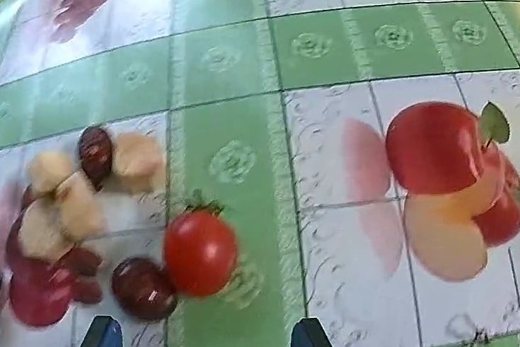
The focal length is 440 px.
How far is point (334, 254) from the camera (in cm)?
18.0
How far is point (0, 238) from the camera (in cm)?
22.9
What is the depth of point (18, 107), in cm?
26.8
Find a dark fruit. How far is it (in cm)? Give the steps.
Position in the image: (143, 289)
Edges: (122, 262), (164, 318)
Size in the image = sqrt((164 - 122)^2 + (318 - 262)^2) = 70 px
True size ≈ 2.9 cm
Depth = focal length * true size / size in the image = 440 * 2.9 / 70 = 18.2 cm
